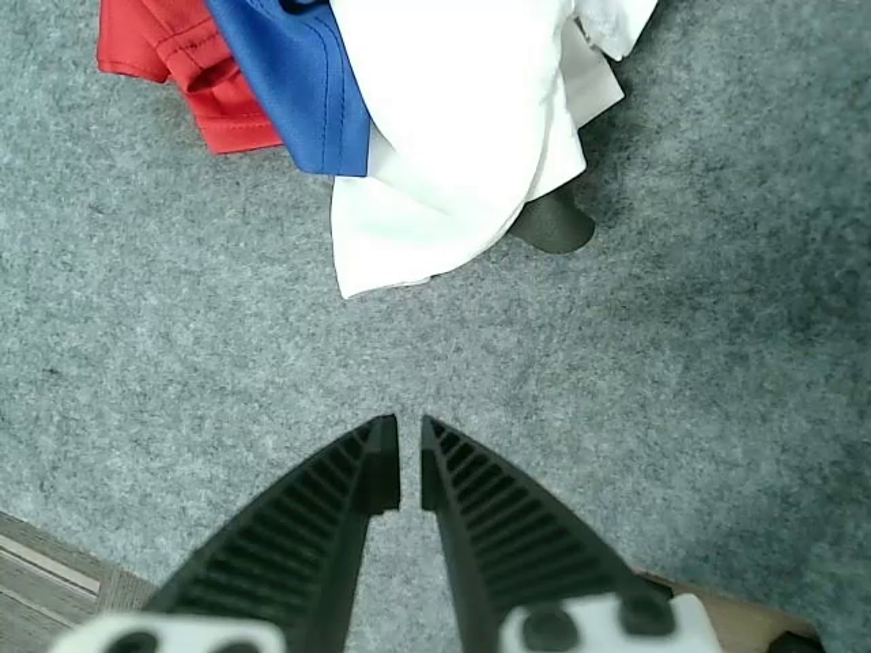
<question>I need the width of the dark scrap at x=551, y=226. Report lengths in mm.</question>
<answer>21</answer>
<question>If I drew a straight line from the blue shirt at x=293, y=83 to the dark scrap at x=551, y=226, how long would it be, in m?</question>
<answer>0.101</answer>
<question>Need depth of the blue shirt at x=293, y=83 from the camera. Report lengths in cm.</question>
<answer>21.0</answer>
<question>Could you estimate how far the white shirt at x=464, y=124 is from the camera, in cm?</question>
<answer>17.8</answer>
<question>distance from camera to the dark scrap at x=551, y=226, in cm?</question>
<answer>18.9</answer>
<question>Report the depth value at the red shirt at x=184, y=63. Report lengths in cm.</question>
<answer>23.0</answer>
